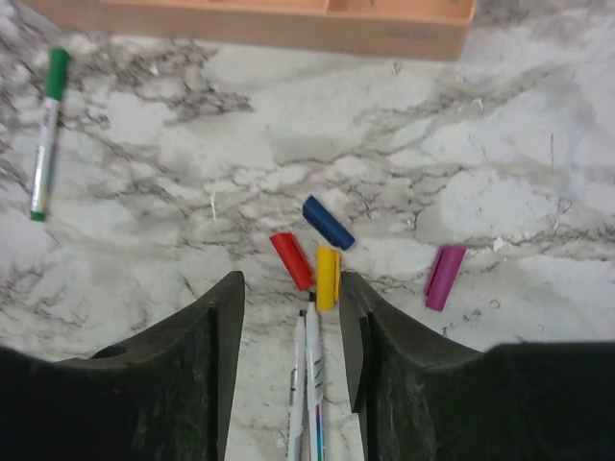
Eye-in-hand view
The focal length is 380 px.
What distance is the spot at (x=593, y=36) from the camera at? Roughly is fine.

23 cm from the camera.

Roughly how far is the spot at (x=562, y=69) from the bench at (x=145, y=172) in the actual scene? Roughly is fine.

About 29 cm, straight-line.

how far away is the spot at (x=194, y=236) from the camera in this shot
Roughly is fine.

Its depth is about 28 cm.

